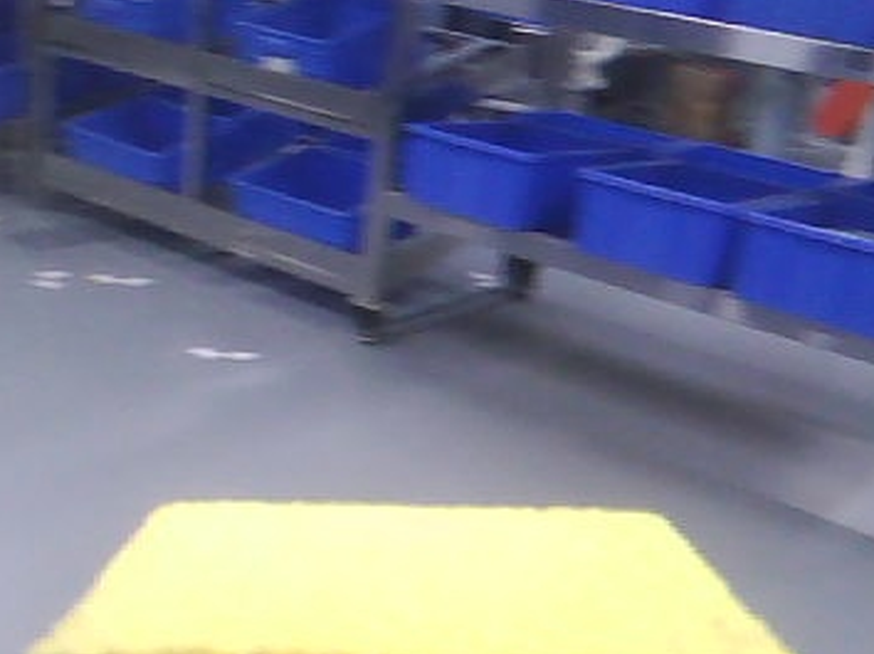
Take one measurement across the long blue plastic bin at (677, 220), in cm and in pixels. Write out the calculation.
Real span ≈ 34.1 cm
Edge pixels: (577, 196), (738, 235)
Apparent span = √((738 − 577)² + (235 − 196)²) = 166 px
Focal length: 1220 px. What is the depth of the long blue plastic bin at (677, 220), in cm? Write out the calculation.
Distance = focal length × real span / apparent span = 1220 × 34.1 / 166 = 250.6 cm
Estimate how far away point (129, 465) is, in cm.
225.7
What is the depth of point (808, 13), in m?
2.279
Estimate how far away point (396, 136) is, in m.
2.787
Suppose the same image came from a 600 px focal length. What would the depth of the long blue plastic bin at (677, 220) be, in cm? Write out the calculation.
Distance = focal length × real span / apparent span = 600 × 34.1 / 166 = 123.3 cm
